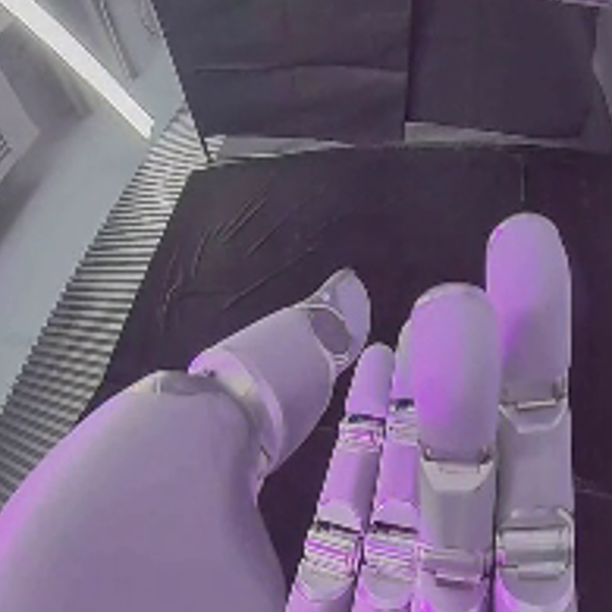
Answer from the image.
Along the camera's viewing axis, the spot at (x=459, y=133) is 48 in out.
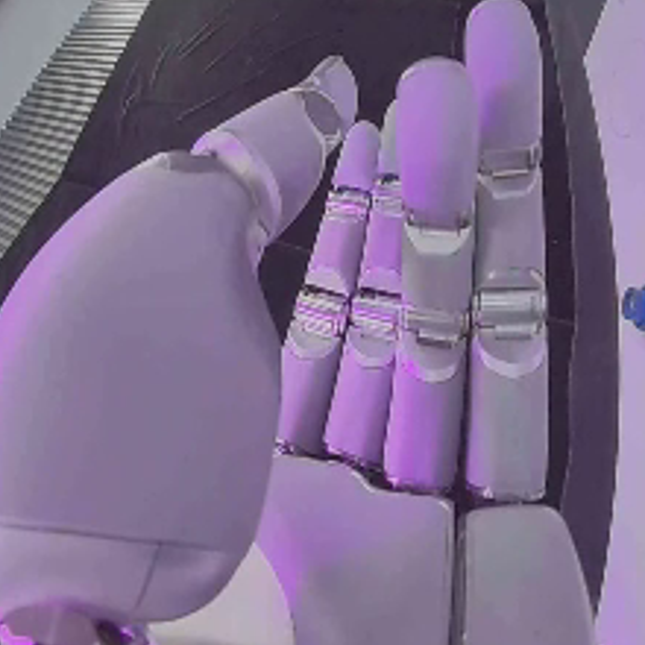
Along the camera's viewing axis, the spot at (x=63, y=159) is 36 in out.
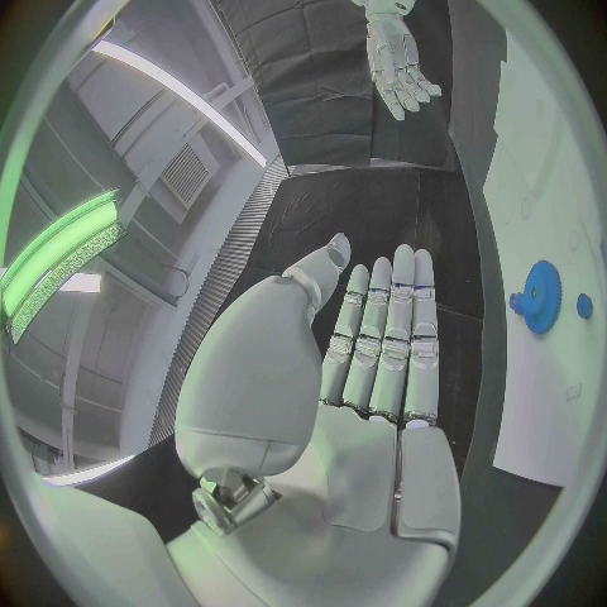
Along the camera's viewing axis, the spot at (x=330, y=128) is 36 in out.
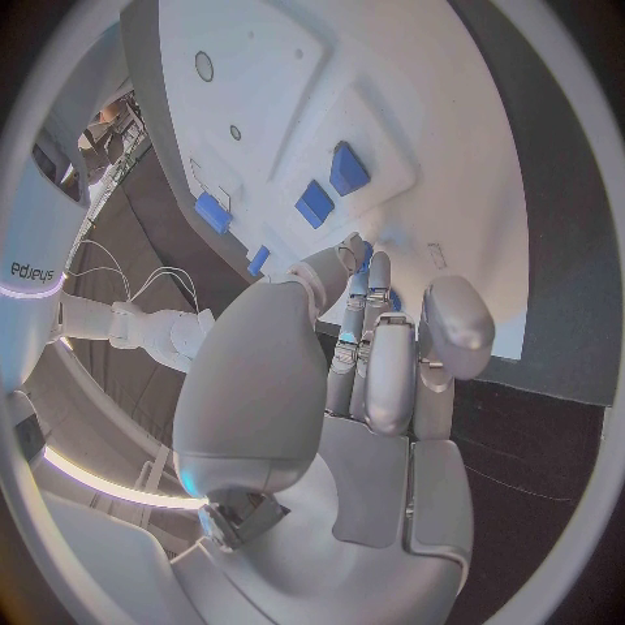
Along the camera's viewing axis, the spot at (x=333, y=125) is 3 in out.
